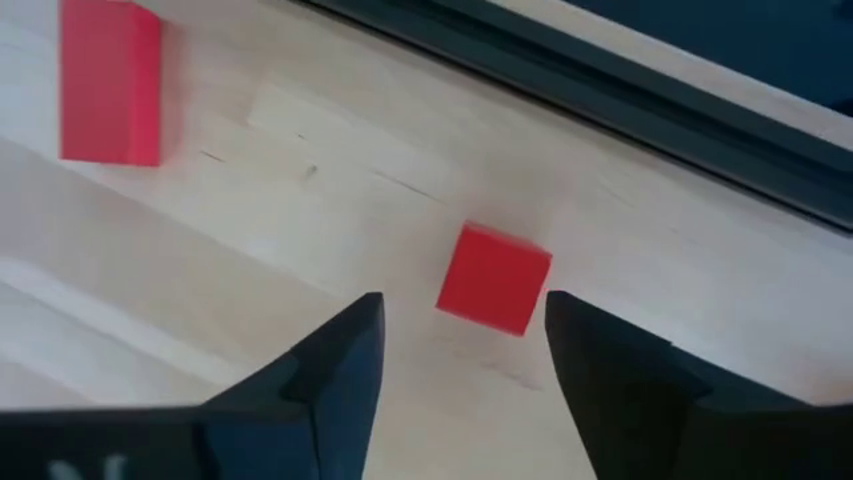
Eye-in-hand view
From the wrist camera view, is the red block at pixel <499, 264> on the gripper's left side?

no

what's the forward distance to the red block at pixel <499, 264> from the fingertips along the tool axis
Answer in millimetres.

40 millimetres

